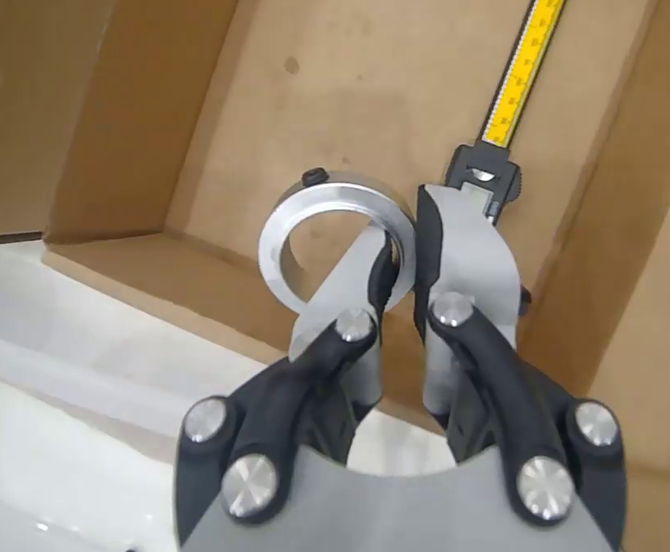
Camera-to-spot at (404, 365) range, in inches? About 6.5 in.
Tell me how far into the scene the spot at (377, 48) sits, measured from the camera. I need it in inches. Maybe 7.1 in.
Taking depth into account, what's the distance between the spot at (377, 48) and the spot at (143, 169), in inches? approx 5.0 in
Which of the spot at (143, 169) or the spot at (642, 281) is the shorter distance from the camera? Going with the spot at (642, 281).
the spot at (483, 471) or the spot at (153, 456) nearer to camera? The spot at (483, 471) is closer.
